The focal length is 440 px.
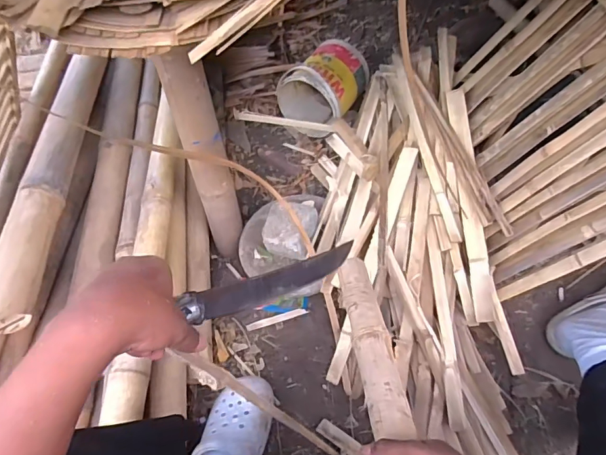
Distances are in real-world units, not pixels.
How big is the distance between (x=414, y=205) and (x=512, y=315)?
287mm

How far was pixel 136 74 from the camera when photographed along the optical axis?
112.4 cm

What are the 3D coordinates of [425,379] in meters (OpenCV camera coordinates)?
(0.216, 0.269, 0.785)

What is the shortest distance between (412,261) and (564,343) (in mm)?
297

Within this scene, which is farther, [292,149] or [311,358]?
[292,149]

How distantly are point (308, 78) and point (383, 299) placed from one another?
55.1 cm

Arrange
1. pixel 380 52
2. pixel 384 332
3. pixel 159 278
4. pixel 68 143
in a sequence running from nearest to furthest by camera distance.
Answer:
pixel 159 278 < pixel 384 332 < pixel 68 143 < pixel 380 52

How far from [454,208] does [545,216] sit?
0.496 feet

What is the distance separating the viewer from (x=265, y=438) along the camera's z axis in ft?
2.51

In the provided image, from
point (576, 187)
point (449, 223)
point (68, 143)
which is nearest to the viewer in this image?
point (576, 187)

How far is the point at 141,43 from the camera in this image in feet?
1.41

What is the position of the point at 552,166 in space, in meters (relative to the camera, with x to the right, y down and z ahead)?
(0.431, -0.106, 0.781)

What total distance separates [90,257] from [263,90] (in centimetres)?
70.8

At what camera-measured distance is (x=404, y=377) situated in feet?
2.66

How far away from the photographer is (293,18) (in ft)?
4.84

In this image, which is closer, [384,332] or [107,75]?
[384,332]

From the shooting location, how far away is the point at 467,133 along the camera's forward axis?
909 mm

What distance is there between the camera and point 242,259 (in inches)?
37.55

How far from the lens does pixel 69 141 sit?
37.04 inches

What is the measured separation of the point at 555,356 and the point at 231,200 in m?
0.69

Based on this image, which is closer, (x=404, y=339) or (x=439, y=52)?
(x=404, y=339)

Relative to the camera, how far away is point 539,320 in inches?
34.97

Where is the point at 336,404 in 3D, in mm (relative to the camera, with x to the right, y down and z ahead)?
(63, 331, 824)
